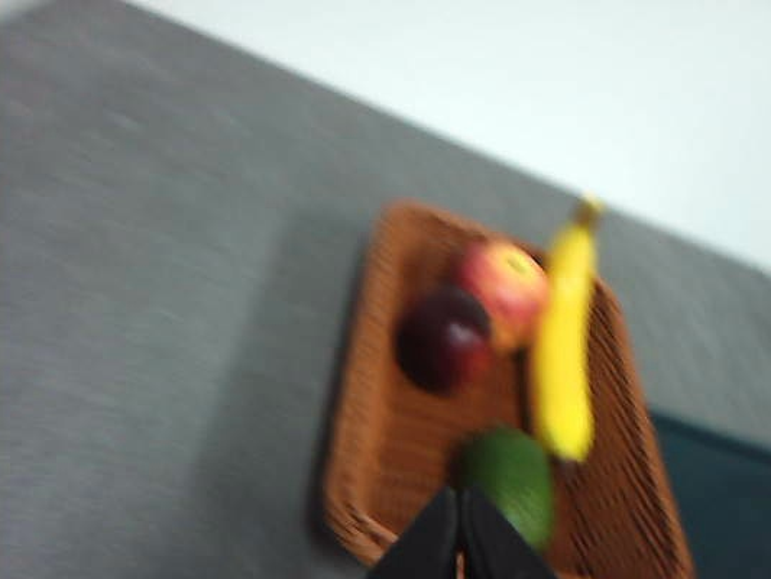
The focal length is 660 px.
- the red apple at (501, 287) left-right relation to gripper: right
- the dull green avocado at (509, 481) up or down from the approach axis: down
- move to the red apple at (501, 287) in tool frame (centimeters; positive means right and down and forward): 3, 4, 32
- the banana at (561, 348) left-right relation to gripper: right
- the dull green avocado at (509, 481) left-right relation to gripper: right
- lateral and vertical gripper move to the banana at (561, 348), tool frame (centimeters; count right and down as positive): 7, 9
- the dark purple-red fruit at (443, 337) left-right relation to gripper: left
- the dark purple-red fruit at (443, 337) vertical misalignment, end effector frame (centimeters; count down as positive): 6
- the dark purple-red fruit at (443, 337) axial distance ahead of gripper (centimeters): 27
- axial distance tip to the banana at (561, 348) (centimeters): 32
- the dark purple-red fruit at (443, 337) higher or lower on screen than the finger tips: higher
